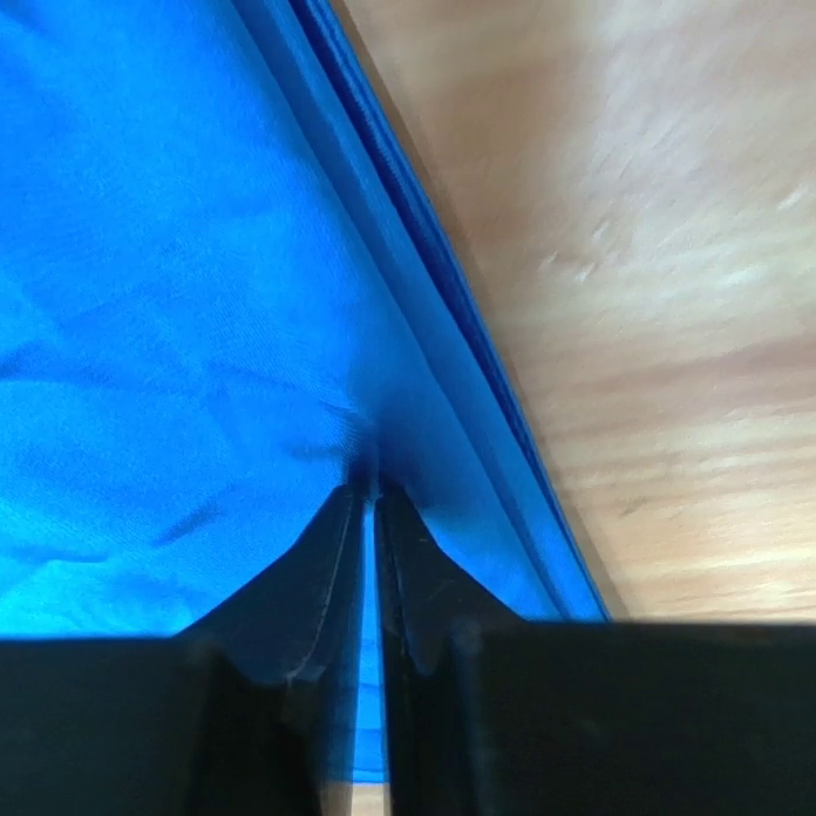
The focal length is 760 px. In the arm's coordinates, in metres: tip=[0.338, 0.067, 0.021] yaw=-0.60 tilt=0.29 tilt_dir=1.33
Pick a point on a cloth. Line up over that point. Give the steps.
Cloth: pixel (42, 303)
Going straight down, the gripper lands at: (366, 506)
Offset right in the image ≈ -0.057 m
Offset up in the image ≈ 0.041 m
Image right, in the arm's axes = (cos(yaw), sin(yaw)) = (cos(-0.60), sin(-0.60)) = (0.825, -0.565)
Image up, in the arm's axes = (-sin(yaw), cos(yaw)) = (0.565, 0.825)
Move = offset right × image right + offset up × image up = -0.057 × (0.825, -0.565) + 0.041 × (0.565, 0.825) = (-0.024, 0.066) m
Goal = tip + move = (0.338, 0.067) + (-0.024, 0.066) = (0.314, 0.133) m
Length of the move = √((-0.024)² + 0.066²) = 0.070 m
Lined up already (within 0.02 m)? 0.070 ≥ 0.02, so no
